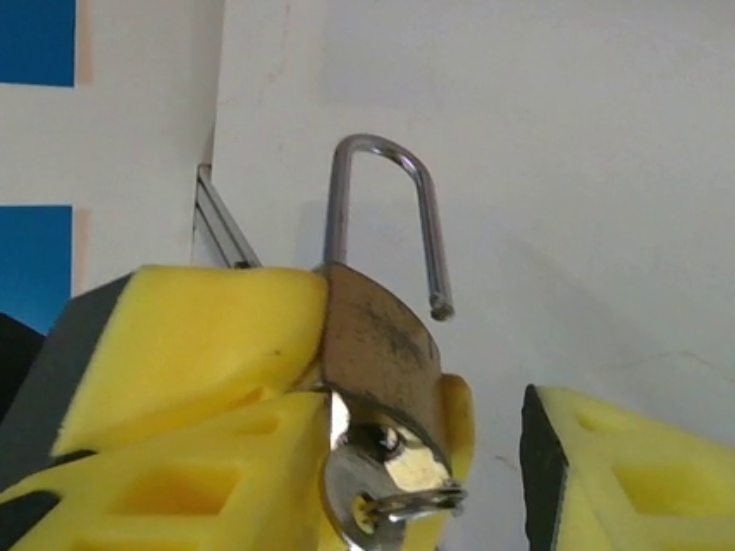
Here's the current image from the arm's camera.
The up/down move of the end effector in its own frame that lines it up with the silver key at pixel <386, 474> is 1.1 cm down.
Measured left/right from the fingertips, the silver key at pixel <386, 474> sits 0.6 cm left.
